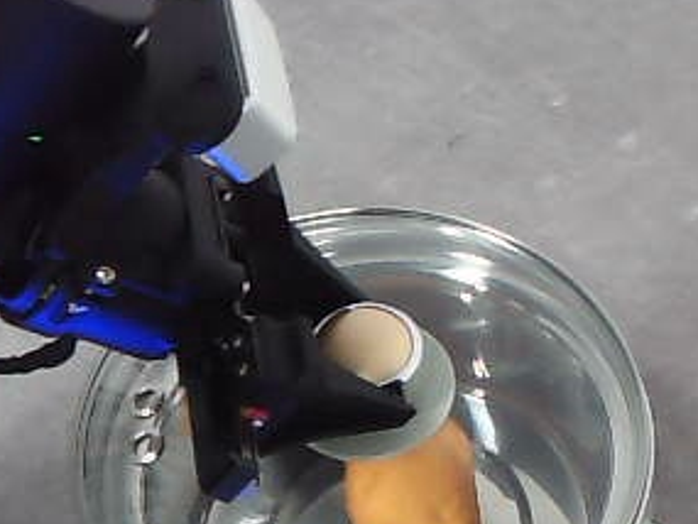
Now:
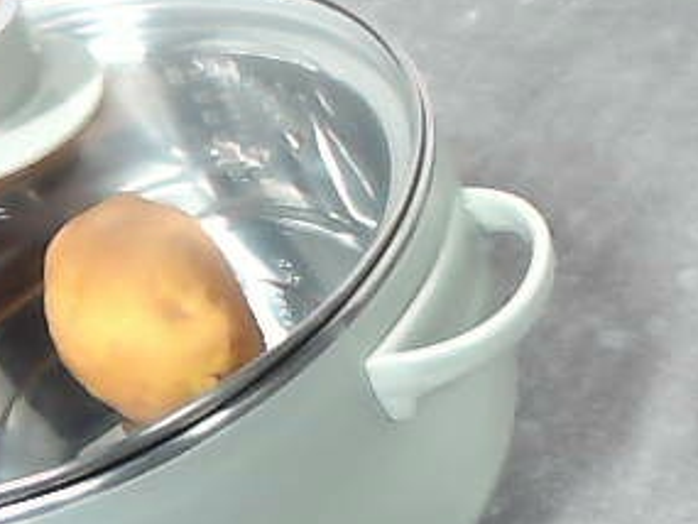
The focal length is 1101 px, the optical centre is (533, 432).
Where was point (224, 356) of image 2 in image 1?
out of view
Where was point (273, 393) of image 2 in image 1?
out of view
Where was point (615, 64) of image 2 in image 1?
out of view
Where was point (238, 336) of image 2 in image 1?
out of view
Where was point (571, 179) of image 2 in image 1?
out of view
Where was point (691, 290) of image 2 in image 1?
out of view
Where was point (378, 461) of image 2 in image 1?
out of view
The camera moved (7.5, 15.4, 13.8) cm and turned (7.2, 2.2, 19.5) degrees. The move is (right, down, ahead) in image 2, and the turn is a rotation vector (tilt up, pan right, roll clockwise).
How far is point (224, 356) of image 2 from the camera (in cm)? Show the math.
In image 1: out of view, so can't triangulate
Estimated depth ≈ 35.5 cm
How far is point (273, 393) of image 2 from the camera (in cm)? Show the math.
In image 1: out of view, so can't triangulate
Estimated depth ≈ 26.9 cm
